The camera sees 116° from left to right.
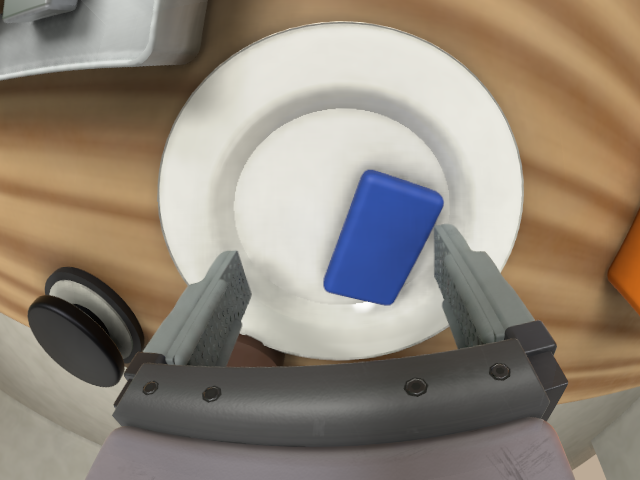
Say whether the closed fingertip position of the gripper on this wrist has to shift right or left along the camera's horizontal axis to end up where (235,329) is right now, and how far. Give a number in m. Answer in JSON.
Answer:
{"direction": "left", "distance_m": 0.046}

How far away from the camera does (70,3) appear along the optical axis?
3.87 inches

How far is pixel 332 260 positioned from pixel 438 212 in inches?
2.44

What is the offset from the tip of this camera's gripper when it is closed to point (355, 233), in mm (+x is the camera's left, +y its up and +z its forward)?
(-10, 15, 5)

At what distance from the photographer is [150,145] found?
0.508ft

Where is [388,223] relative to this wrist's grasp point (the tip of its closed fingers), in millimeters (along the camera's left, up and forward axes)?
(-26, 19, 2)

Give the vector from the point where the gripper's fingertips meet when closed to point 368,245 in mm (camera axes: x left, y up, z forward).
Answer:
(-17, 8, 8)

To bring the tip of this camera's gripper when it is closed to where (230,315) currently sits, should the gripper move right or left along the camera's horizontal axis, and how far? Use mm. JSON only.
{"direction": "left", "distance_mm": 48}

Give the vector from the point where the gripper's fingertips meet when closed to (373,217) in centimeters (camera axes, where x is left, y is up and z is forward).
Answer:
(-1.8, 2.2, 0.0)

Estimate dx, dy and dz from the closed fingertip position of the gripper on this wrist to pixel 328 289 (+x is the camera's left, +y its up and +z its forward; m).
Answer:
(0.003, -0.017, 0.024)

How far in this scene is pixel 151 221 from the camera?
0.179 m

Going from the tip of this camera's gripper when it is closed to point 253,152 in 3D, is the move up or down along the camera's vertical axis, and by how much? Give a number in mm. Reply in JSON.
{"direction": "up", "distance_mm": 55}

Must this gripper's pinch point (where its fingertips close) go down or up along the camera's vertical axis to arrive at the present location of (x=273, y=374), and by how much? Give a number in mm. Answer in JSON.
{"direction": "down", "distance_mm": 18}

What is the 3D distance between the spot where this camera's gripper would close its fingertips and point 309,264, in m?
0.035

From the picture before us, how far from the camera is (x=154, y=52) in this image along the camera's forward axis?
0.091m

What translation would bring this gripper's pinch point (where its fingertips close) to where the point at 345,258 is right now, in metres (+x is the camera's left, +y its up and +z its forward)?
(-0.005, 0.002, 0.013)

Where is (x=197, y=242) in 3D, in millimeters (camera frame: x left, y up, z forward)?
(68, -1, 167)

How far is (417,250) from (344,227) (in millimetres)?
41

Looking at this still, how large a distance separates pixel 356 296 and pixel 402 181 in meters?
0.071

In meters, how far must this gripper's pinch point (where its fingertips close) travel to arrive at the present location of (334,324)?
0.062
